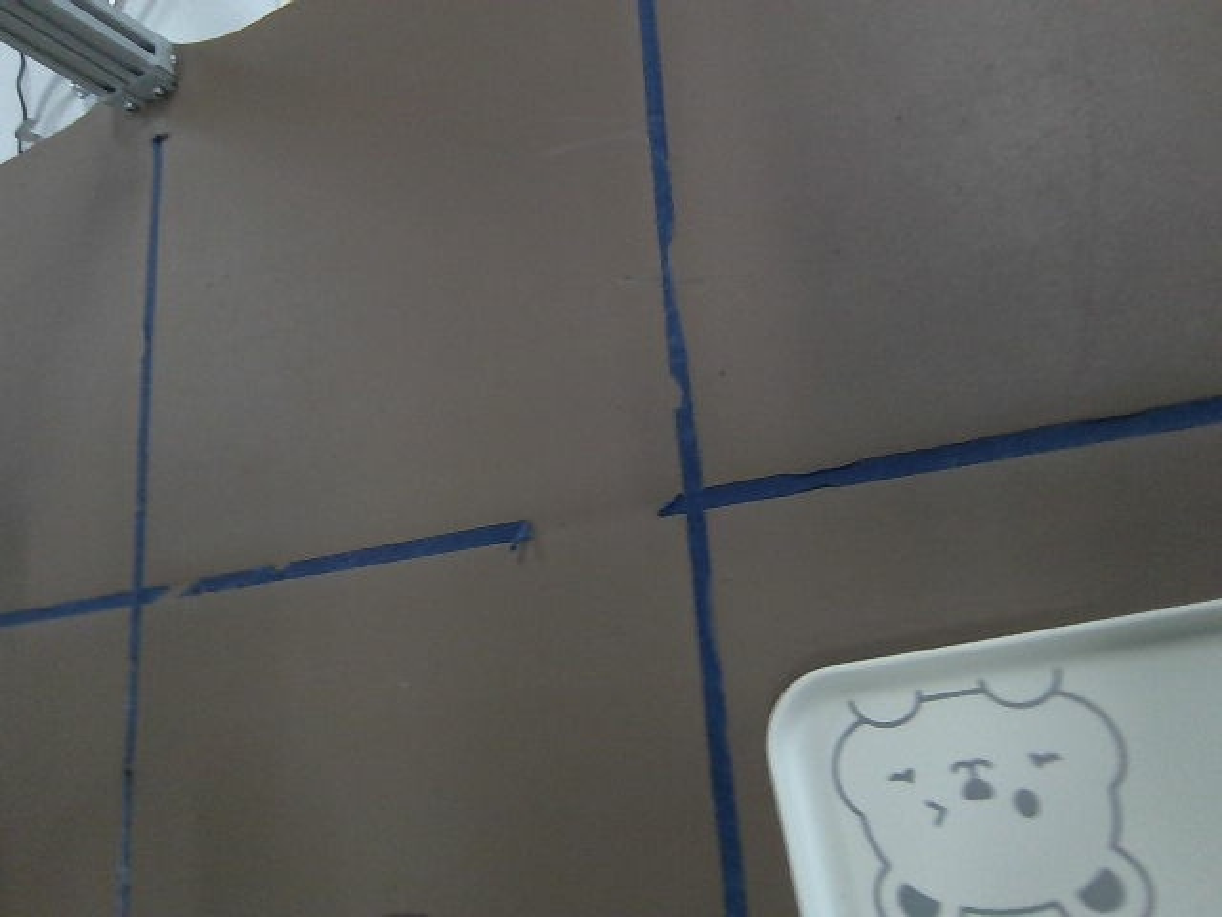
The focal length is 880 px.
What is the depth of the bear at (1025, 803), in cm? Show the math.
Real size ~ 9.0 cm
Edge pixels: (862, 824), (1118, 792)
Size in the image = sqrt((1118 - 862)**2 + (824 - 792)**2) = 258 px
Distance from the camera = focal length * real size / size in the image = 880 * 9.0 / 258 = 30.7 cm
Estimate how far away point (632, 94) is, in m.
0.47
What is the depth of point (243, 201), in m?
0.60
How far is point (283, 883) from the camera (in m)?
0.47
